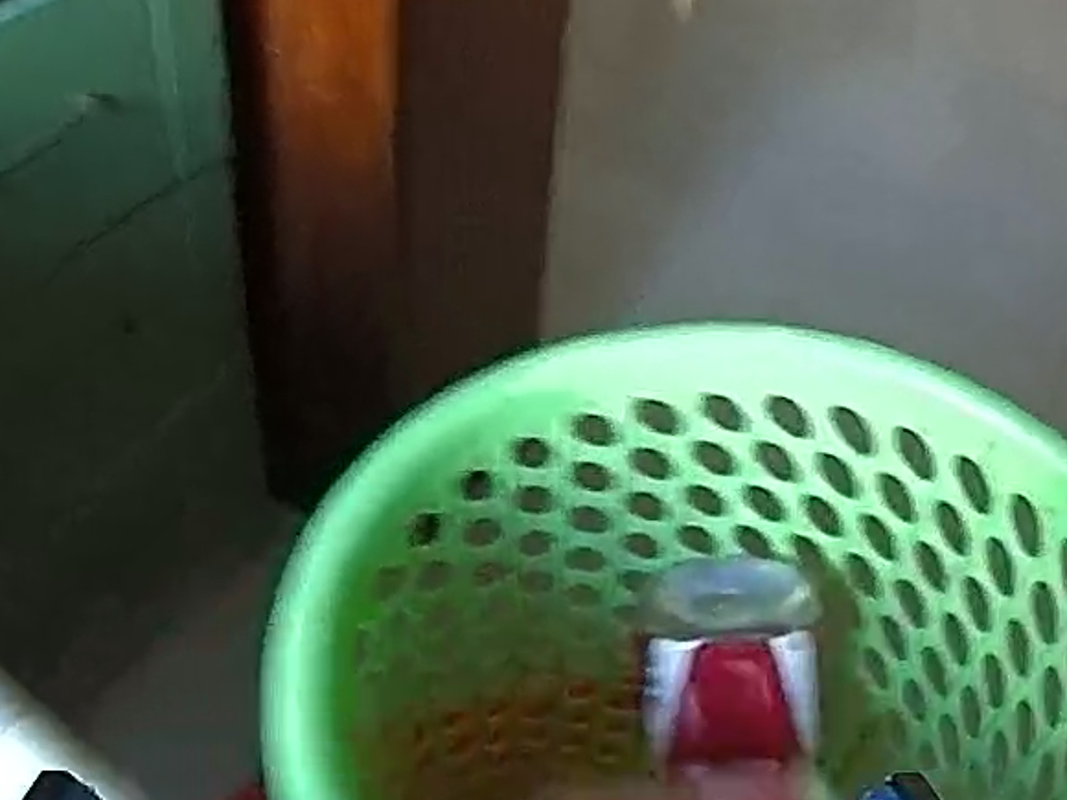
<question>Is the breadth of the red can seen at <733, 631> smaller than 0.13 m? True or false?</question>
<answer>true</answer>
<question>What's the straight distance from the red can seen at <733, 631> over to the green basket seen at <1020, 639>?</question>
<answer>0.106 m</answer>
